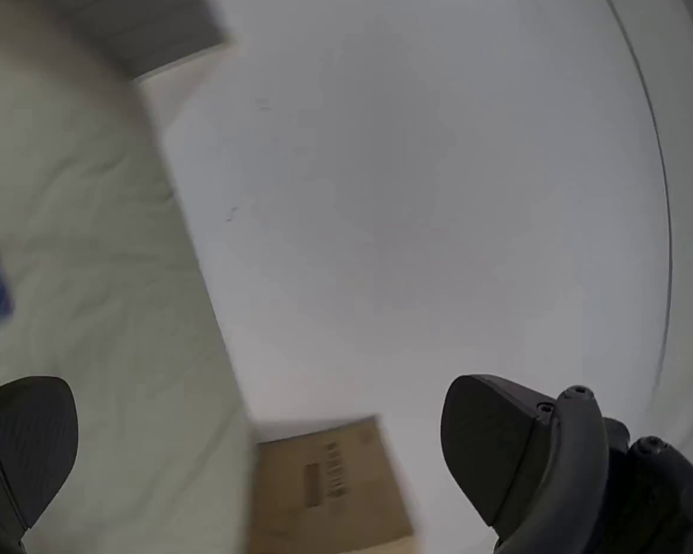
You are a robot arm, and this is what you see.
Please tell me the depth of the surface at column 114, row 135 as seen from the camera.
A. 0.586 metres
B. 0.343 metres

A. 0.586 metres

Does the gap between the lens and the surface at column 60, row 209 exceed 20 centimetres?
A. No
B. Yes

B. Yes

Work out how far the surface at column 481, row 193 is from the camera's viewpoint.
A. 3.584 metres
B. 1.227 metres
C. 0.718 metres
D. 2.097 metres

B. 1.227 metres

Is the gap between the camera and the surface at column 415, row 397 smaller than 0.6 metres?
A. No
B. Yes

A. No

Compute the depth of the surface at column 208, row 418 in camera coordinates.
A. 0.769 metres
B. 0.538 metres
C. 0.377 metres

A. 0.769 metres

